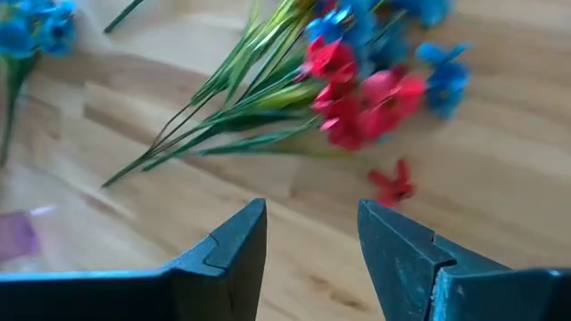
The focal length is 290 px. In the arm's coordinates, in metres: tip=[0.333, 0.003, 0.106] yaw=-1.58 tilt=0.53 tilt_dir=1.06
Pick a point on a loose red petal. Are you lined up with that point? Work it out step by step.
Loose red petal: at (388, 184)
Going straight down, the gripper lands at: (377, 171)
Gap right in the picture ≈ 0.008 m
Gap up in the picture ≈ -0.008 m
Picture right, in the arm's axes = (cos(yaw), sin(yaw)) = (cos(-1.58), sin(-1.58)) = (-0.009, -1.000)
Picture up, in the arm's axes = (-sin(yaw), cos(yaw)) = (1.000, -0.009)
Move = gap right · picture right + gap up · picture up = 0.008 · (-0.009, -1.000) + (-0.008) · (1.000, -0.009) = (-0.008, -0.008) m
Goal = tip + move = (0.333, 0.003) + (-0.008, -0.008) = (0.325, -0.005) m
Distance to move = √((-0.008)² + (-0.008)²) = 0.011 m
Lined up (within 0.02 m)? 0.011 < 0.02, so yes
